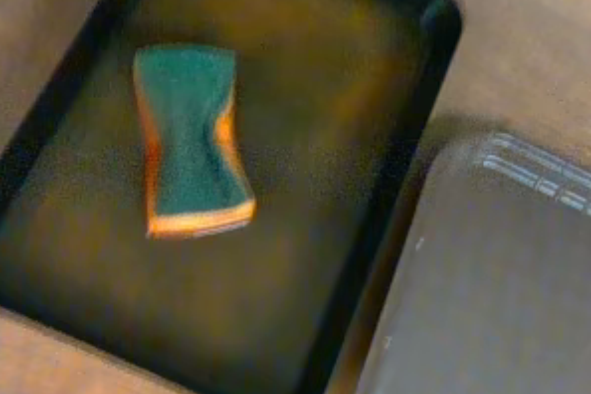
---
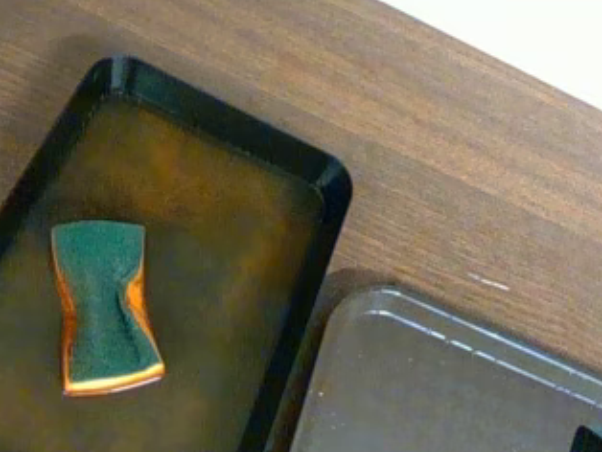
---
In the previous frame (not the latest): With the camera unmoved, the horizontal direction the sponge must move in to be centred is right.
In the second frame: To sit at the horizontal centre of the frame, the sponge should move right.
